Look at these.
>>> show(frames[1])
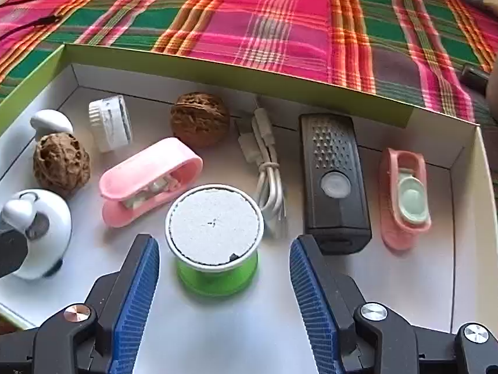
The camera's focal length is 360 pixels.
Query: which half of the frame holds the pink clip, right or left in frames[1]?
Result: left
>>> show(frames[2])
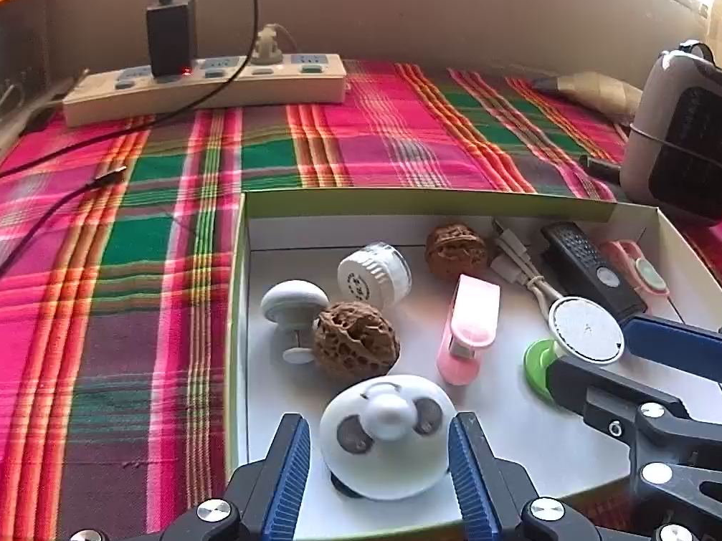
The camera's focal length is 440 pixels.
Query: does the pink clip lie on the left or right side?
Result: right
